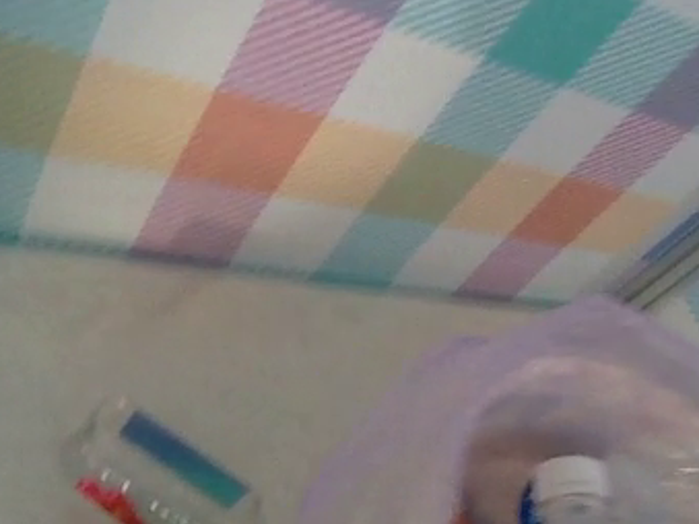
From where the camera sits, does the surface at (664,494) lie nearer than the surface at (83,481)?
Yes.
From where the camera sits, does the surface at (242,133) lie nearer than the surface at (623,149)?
Yes.
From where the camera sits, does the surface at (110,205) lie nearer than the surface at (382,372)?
Yes.
